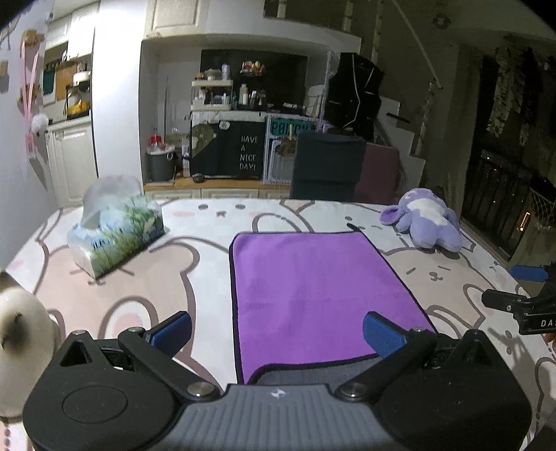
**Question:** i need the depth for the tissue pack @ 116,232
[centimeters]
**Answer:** about 36.3 centimeters

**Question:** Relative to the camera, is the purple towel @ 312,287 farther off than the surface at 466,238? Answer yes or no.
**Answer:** no

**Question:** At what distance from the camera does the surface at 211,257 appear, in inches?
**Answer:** about 17.2 inches

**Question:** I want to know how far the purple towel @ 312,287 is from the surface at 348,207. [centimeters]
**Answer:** about 35.6 centimeters

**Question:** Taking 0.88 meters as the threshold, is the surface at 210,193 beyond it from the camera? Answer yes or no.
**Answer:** yes

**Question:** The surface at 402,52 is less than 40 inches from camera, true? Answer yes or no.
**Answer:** no

